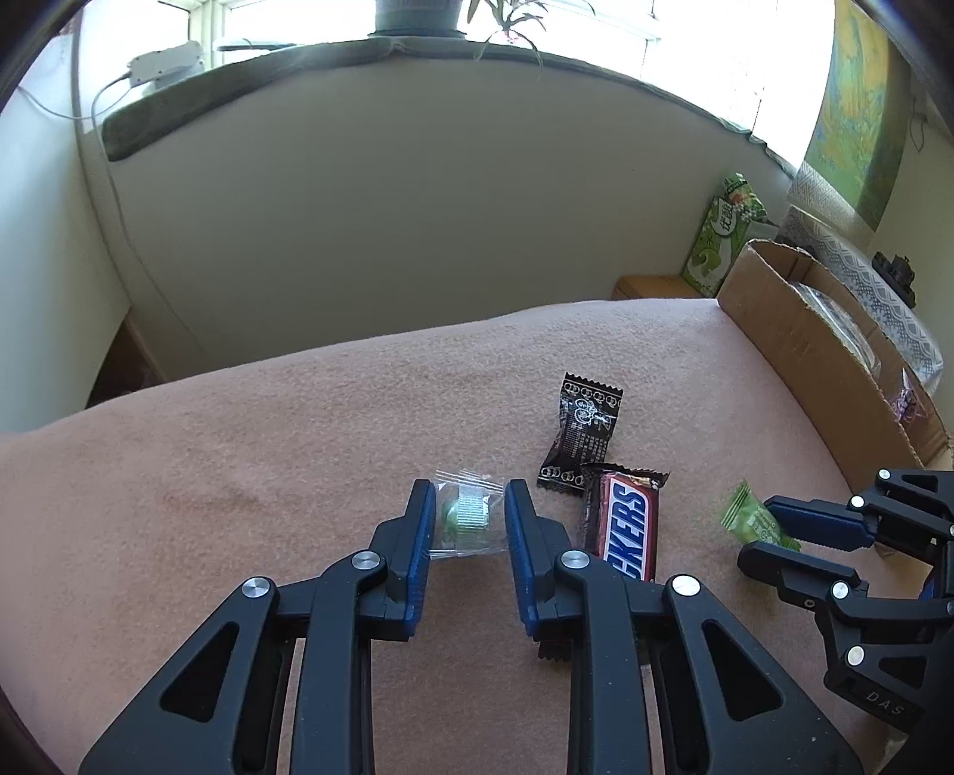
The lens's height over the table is one hundred twenty-eight millimetres.
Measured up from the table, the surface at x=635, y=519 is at eighteen millimetres.
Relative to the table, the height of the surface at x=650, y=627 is forty-nine millimetres.
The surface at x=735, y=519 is sixteen millimetres above the table.
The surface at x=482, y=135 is thirty millimetres above the table.
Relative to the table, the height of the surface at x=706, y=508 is zero millimetres.
